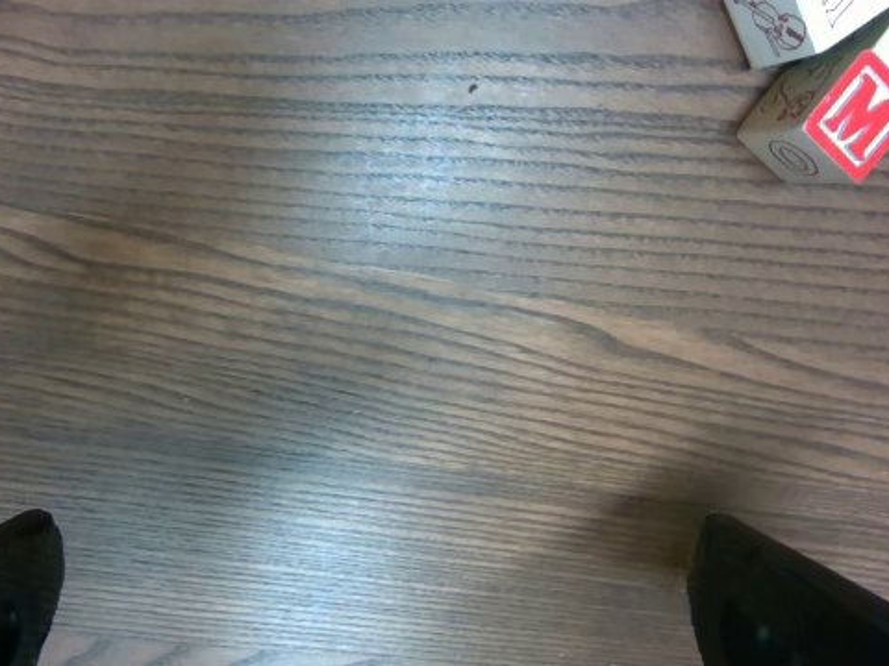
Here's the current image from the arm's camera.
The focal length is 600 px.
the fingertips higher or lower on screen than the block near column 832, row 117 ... Lower
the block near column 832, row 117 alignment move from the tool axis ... Right 147 millimeters, then up 51 millimeters
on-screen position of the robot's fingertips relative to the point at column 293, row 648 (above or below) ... Above
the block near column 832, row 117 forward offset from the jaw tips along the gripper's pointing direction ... 128 millimeters
